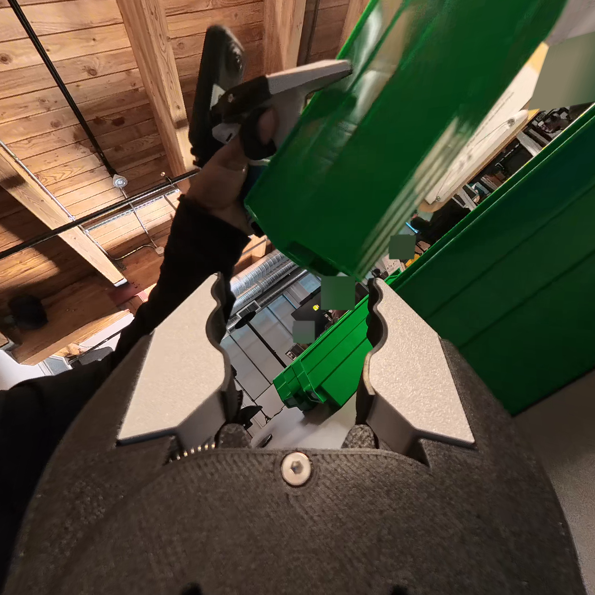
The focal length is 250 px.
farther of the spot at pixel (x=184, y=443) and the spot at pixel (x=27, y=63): The spot at pixel (x=27, y=63).
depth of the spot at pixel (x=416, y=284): 15.9cm.
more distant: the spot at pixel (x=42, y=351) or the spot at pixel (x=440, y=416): The spot at pixel (x=42, y=351).
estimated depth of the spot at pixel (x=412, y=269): 26.7cm.
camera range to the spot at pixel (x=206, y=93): 26.0cm.
